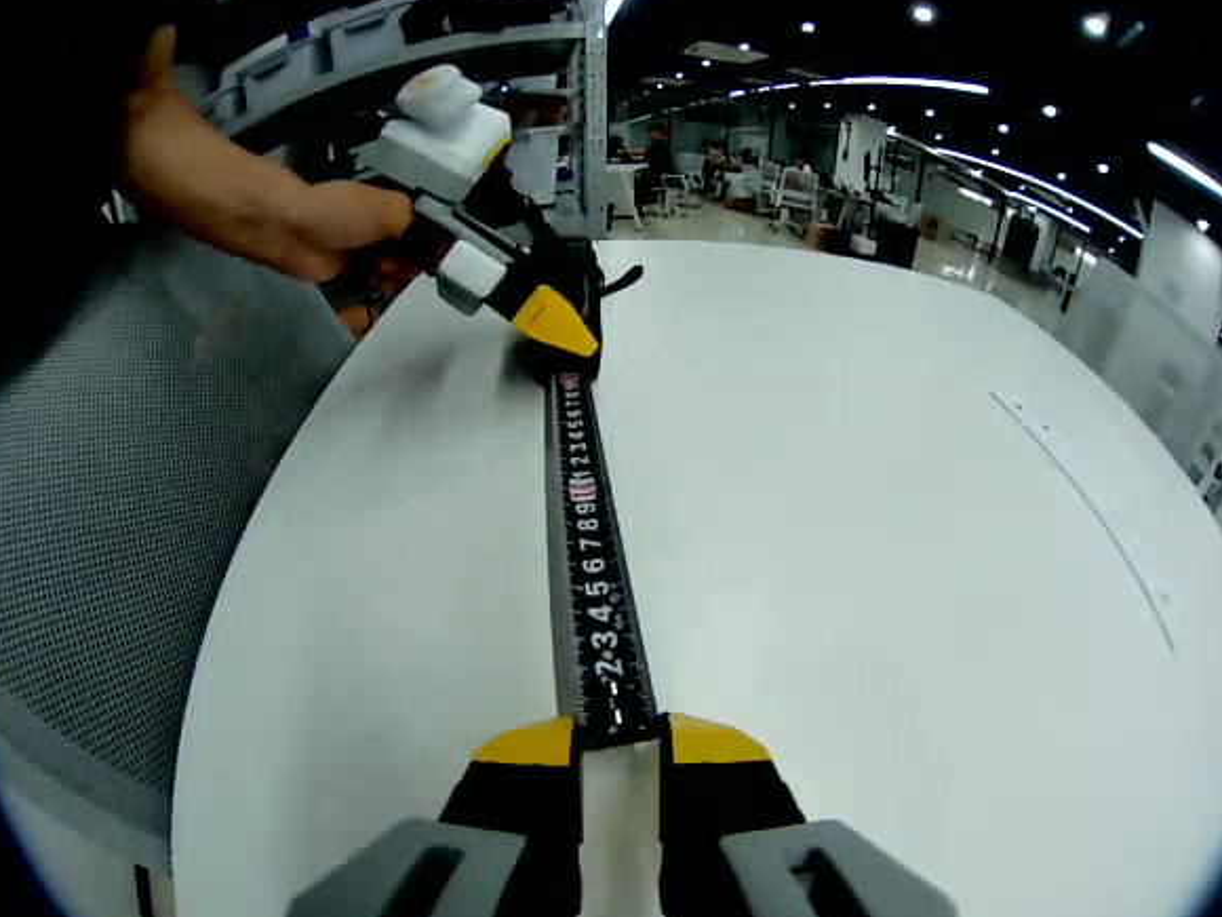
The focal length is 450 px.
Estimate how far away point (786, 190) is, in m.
3.751
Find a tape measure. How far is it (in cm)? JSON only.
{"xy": [614, 694], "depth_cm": 12.2}
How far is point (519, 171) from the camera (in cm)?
96.8
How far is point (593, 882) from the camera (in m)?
0.097
